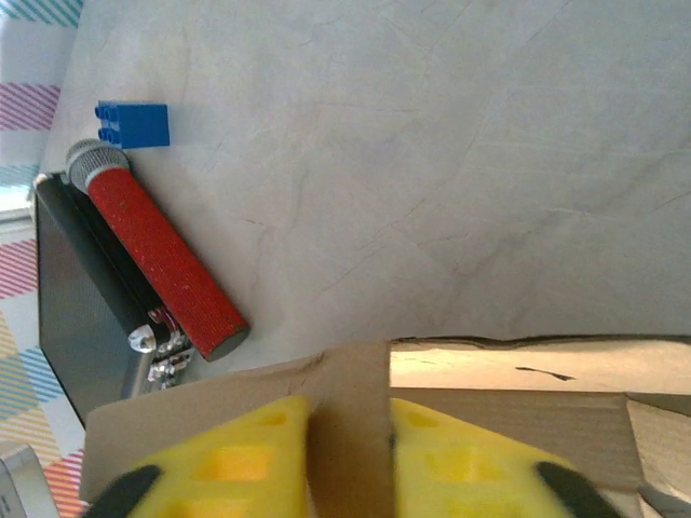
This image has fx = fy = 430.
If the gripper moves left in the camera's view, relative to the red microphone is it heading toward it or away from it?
toward it
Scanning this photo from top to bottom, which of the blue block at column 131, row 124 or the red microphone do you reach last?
the red microphone
